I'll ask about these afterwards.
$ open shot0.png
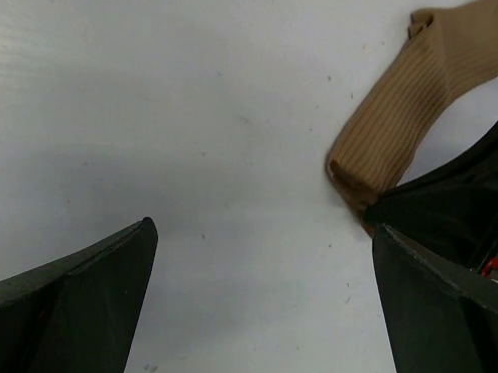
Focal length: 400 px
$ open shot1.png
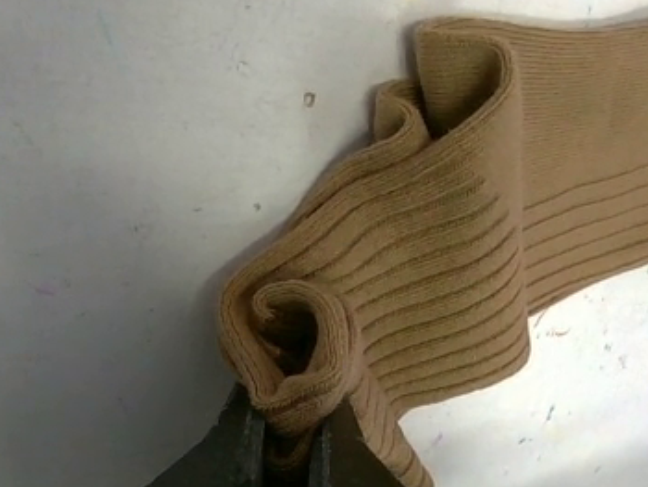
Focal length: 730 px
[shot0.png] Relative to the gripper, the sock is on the right.
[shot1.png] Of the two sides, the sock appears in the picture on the right.
